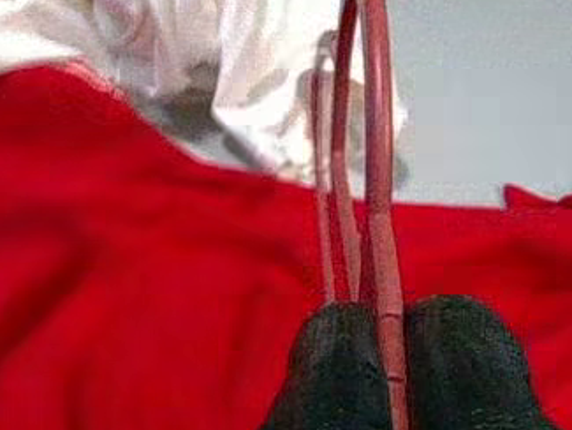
Q1. In terms of distance to the camera, which is greater: pixel [418, 178] or pixel [0, 355]?
A1. Pixel [418, 178].

Q2. Check whether pixel [500, 203] lies at a greater depth than pixel [426, 319].
A2. Yes.

Q3. Please give distance of pixel [500, 203] from pixel [426, 319].
A3. 33.0 centimeters.

Q4. Pixel [162, 233] is less than 10 centimeters from camera, true?
A4. No.

Q5. How far off is pixel [284, 104] from whoever took this picture?
A5. 34.9 centimeters.

Q6. Less than 100 centimeters from the camera: is that where pixel [562, 192] is?
A6. Yes.

Q7. Give me the direct distance from pixel [418, 178] to pixel [0, 355].
A7. 24.6 centimeters.

Q8. Not the pixel distance, the real one: how far is pixel [562, 192] from pixel [284, 104]?
A8. 19.7 centimeters.

